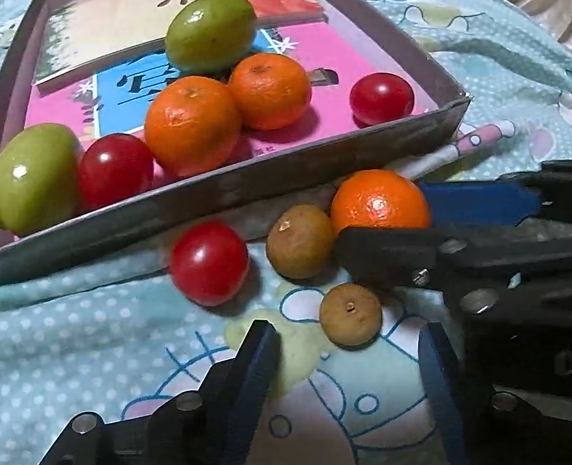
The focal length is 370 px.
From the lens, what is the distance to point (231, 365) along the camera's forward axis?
96mm

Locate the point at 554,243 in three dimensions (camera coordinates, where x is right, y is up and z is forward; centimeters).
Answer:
(6.1, -0.3, 6.9)

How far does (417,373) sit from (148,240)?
0.109 m

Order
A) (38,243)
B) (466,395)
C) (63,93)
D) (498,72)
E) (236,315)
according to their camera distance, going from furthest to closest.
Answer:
1. (498,72)
2. (63,93)
3. (236,315)
4. (38,243)
5. (466,395)

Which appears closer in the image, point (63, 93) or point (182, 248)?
point (182, 248)

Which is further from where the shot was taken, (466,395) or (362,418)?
(362,418)

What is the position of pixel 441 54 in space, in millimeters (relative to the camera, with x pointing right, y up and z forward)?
(104, 126, 220)

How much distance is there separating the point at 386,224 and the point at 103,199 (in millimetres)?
102

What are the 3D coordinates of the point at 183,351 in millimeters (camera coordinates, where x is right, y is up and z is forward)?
(-37, -40, 120)

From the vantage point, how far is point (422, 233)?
102 mm

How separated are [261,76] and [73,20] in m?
0.200

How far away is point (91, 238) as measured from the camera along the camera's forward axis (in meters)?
0.114

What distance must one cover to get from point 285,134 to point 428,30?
0.147m

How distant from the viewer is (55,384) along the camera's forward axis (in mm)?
103

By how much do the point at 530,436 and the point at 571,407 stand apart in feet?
0.320

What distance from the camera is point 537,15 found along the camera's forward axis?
3.188 ft

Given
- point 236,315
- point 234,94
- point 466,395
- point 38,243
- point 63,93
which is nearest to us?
point 466,395

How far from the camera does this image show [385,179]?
133mm

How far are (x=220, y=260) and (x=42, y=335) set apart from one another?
0.071m

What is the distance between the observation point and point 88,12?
224mm

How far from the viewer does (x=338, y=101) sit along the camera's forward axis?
186 mm

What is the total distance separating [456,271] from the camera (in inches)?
3.22
